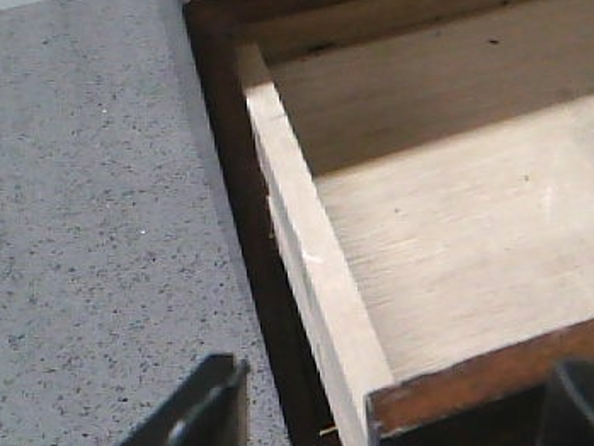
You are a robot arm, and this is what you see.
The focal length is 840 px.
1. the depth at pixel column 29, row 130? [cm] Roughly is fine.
57 centimetres
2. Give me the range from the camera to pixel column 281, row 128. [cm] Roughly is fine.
23 centimetres
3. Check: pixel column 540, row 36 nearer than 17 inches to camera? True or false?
True
